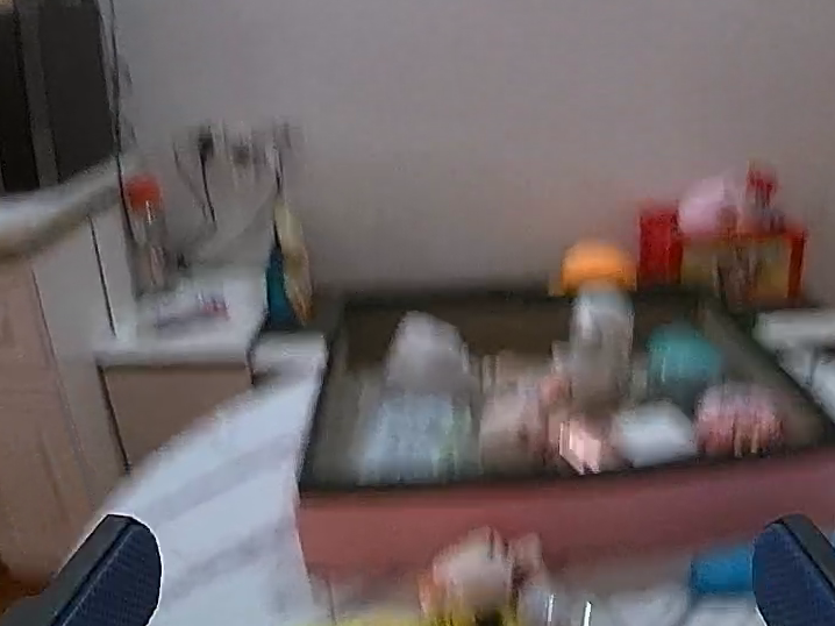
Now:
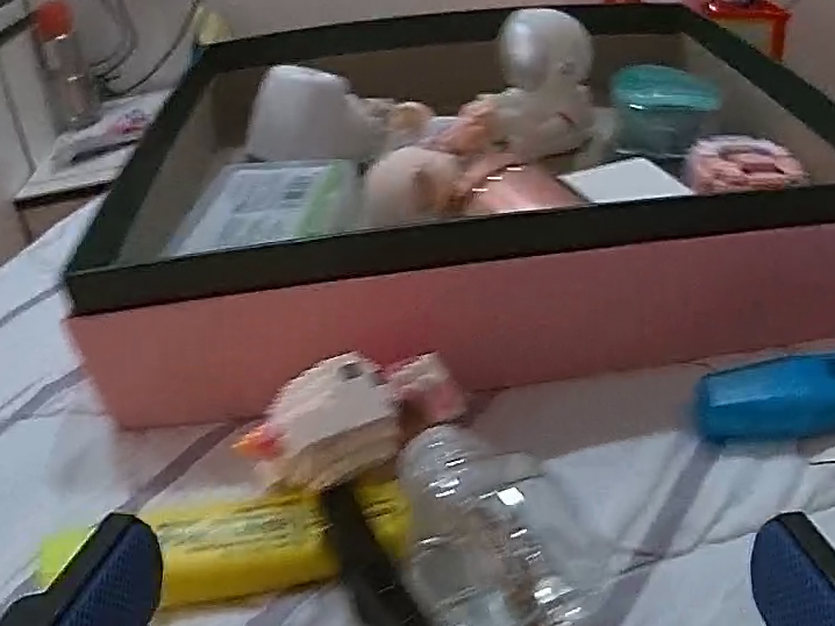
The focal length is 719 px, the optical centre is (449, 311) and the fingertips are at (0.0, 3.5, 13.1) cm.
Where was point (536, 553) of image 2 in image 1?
out of view
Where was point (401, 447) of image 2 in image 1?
[513, 592]
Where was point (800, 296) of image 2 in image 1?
[762, 512]
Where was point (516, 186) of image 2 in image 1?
[581, 429]
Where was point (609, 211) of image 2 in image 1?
[643, 469]
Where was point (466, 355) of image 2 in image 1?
[549, 540]
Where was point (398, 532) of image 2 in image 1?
out of view
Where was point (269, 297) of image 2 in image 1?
[433, 502]
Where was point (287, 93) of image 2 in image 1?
[417, 341]
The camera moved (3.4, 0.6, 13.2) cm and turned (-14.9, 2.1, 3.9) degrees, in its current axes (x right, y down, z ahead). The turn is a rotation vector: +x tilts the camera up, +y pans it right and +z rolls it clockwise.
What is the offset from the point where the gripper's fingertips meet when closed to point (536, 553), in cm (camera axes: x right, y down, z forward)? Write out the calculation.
Match in image 1: out of view, so can't triangulate
Depth ≈ 14.2 cm
Right of the camera ≈ 1.8 cm
Down from the camera ≈ 5.0 cm
Offset = (right, down, depth) - fingertips = (1.8, 5.0, 14.2) - (0.0, 3.5, 13.1) = (1.8, 1.5, 1.1) cm
Between the fingers? maybe
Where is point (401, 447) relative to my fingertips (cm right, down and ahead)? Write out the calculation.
Match in image 1: (513, 592)
Lens distortion: too large to triangulate
Depth ≈ 17.4 cm
Right of the camera = (x - centre x) · depth / focal length = (401 - 449) · 17.4 / 719 = -1.2 cm
Down from the camera = (y - centre y) · depth / focal length = (447 - 311) · 17.4 / 719 = 3.3 cm
Offset = (right, down, depth) - fingertips = (-1.2, 3.3, 17.4) - (0.0, 3.5, 13.1) = (-1.2, -0.2, 4.3) cm
Between the fingers? no
